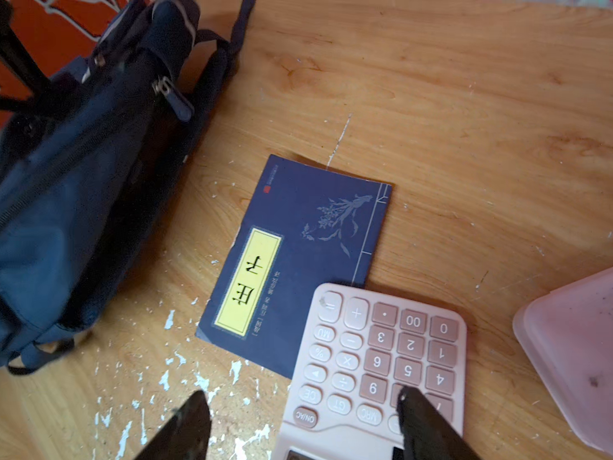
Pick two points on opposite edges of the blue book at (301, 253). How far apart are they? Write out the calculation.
Real size ~ 18.7 cm
Endpoints: (256, 364), (336, 172)
Size in the image = sqrt((336 - 256)**2 + (364 - 172)**2) = 208 px
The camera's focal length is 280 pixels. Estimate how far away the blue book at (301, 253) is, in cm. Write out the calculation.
Depth = focal length * real size / size in the image = 280 * 18.7 / 208 = 25.2 cm
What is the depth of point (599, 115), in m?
0.243
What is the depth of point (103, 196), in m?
0.255
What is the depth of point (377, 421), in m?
0.195
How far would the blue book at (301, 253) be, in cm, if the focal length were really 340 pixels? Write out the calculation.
Depth = focal length * real size / size in the image = 340 * 18.7 / 208 = 30.6 cm
